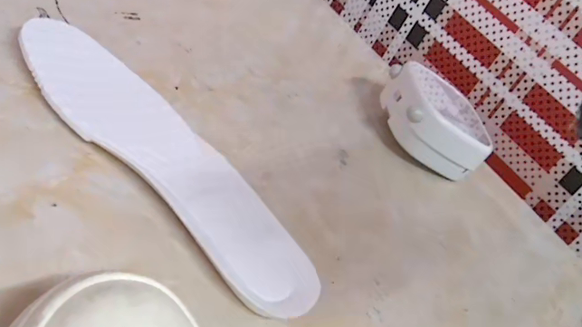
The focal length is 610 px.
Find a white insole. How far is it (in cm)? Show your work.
Pixel: (105, 101)
Edge pixels: (27, 21), (311, 307)
Size in the image = √((311 - 27)² + (307 - 21)²) = 403 px
Actual size ≈ 23.9 cm
Depth = focal length · actual size / size in the image = 610 · 23.9 / 403 = 36.2 cm
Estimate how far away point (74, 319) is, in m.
0.22
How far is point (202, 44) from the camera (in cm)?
49.3
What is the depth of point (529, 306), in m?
0.46
